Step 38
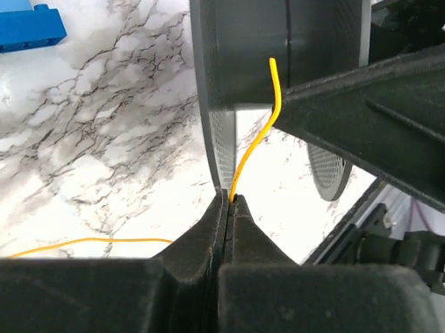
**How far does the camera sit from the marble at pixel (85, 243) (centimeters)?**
29.8 cm.

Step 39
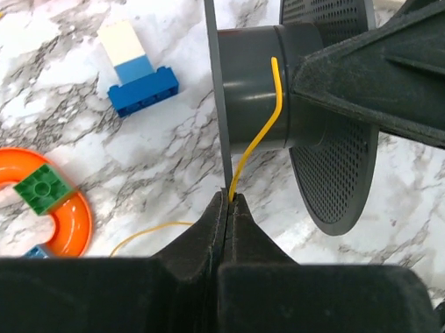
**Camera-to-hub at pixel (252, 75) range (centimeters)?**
18.5 cm.

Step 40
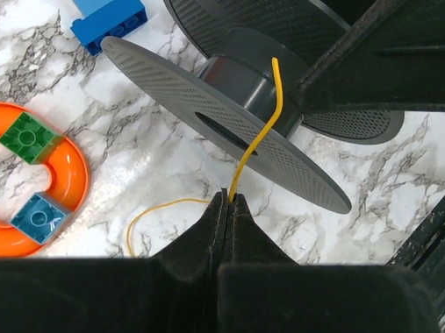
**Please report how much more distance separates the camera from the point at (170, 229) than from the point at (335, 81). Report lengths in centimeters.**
21.4 cm.

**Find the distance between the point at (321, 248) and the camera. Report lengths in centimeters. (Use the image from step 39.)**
36.6 cm.

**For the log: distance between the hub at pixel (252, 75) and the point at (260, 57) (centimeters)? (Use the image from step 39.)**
1.2 cm.

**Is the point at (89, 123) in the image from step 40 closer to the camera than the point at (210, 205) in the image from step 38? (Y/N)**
N.

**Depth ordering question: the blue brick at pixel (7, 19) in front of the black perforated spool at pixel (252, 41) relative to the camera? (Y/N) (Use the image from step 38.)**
N.

